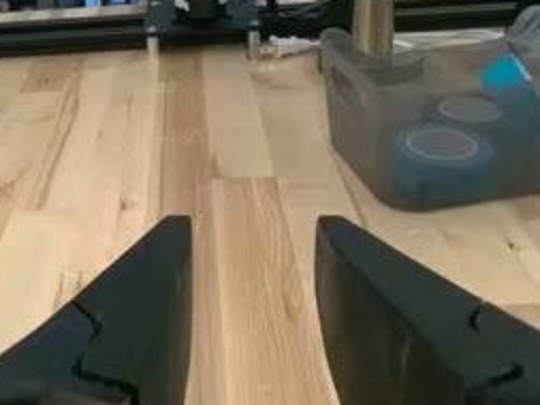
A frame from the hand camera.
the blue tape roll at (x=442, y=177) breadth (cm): 6.2
